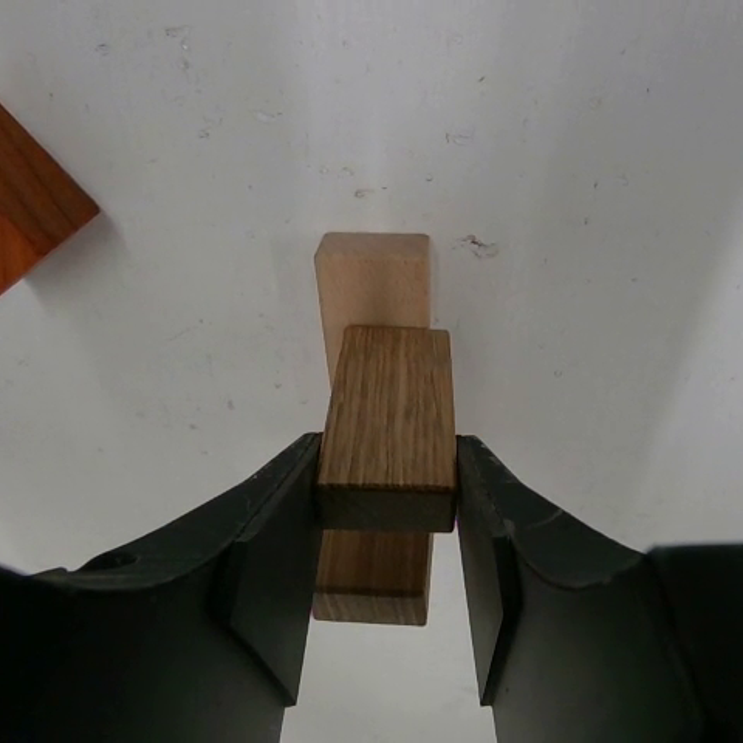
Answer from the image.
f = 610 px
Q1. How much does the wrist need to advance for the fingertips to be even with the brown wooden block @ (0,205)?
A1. 1.7 in

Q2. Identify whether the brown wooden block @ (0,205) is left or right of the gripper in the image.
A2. Left

